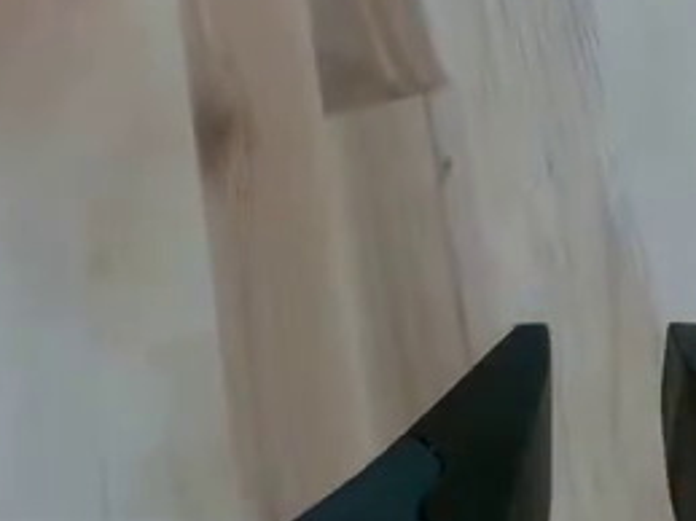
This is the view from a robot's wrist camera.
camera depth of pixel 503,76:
10.1 inches
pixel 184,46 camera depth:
11.7 inches
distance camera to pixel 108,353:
11.6 inches
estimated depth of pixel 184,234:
11.4 inches
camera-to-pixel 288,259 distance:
10.9 inches
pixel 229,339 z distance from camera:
11.0 inches
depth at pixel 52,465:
11.7 inches
